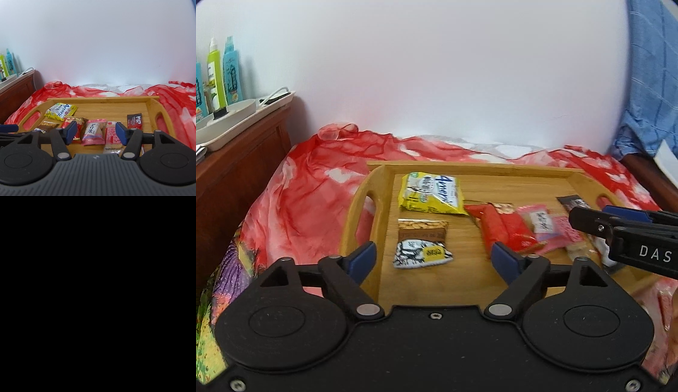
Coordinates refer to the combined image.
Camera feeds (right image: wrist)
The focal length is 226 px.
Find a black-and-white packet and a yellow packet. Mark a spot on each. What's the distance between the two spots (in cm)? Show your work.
Black-and-white packet: pixel (421, 253), depth: about 20.0 cm
Yellow packet: pixel (431, 194), depth: about 26.3 cm
Difference in the image plane: about 5.3 cm
Depth difference = 26.3 - 20.0 = 6.3 cm
Distance = sqrt(difference in the image plane^2 + depth difference^2) = sqrt(5.3^2 + 6.3^2) = 8.2 cm
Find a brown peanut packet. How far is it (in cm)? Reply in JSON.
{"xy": [422, 231], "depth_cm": 22.6}
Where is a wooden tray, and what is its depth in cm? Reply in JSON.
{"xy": [380, 178], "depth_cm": 29.4}
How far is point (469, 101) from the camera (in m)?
0.517
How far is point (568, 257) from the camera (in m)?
0.214
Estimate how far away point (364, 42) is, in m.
0.415
